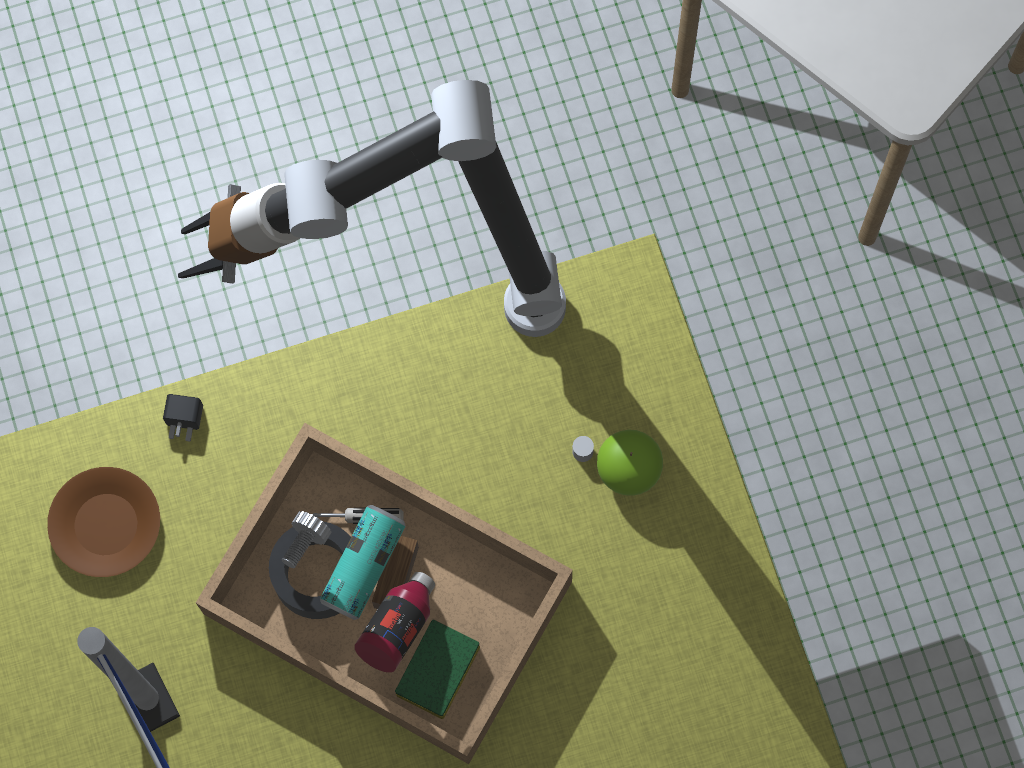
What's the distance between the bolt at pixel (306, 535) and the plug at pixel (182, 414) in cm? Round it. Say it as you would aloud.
twenty-four centimetres
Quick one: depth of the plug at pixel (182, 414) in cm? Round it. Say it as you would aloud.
three hundred seventeen centimetres
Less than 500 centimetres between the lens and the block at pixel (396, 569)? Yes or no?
yes
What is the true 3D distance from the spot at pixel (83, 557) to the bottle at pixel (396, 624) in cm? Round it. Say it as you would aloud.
forty-two centimetres
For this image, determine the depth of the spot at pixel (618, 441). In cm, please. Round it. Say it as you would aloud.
three hundred twelve centimetres
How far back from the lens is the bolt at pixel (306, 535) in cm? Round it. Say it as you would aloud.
three hundred eight centimetres
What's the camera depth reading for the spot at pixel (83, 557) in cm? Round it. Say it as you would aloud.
three hundred fifteen centimetres
